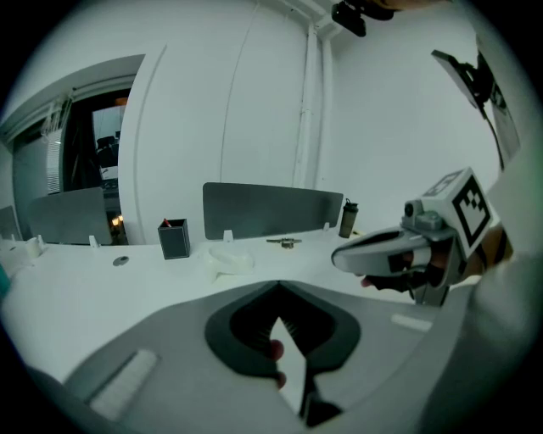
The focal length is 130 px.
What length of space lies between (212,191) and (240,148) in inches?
14.90

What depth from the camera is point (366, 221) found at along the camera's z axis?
733 mm

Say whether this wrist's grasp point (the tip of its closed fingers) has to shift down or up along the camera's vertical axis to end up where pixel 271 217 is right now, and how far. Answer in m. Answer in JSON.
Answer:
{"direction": "up", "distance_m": 0.050}

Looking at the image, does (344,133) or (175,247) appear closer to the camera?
(175,247)

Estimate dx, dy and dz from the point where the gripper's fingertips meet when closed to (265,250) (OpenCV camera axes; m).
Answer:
(-0.037, 0.081, 0.386)

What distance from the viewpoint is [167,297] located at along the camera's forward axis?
227mm

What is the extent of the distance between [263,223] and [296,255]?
0.663ft

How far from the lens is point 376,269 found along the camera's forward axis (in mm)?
93

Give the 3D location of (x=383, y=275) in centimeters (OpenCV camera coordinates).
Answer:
(10.1, 5.4, 9.0)

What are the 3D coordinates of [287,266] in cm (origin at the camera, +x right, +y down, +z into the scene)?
(4.6, 16.8, 41.3)

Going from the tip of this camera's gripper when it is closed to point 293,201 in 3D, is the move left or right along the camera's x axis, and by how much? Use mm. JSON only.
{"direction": "right", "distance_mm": 91}

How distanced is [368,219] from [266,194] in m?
0.684

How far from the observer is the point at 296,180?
2.827 feet

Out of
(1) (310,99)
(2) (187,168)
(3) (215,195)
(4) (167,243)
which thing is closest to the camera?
(4) (167,243)

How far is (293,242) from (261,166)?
1.624 feet

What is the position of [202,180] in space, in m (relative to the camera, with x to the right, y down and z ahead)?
(-0.381, -0.192, 0.624)

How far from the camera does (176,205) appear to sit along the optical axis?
23.24 inches

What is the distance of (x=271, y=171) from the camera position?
804 mm

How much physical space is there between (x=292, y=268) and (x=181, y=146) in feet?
2.488

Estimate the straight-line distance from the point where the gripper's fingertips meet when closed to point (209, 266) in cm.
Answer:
26.6

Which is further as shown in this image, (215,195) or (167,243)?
(215,195)

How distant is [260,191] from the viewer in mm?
520

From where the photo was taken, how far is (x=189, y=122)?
50.1cm

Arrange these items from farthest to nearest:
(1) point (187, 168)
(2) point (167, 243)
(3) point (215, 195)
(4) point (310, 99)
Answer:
(4) point (310, 99)
(1) point (187, 168)
(3) point (215, 195)
(2) point (167, 243)

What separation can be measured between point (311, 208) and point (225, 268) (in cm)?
51.9

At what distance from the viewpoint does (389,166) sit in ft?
1.935

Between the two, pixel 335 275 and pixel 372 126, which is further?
pixel 372 126
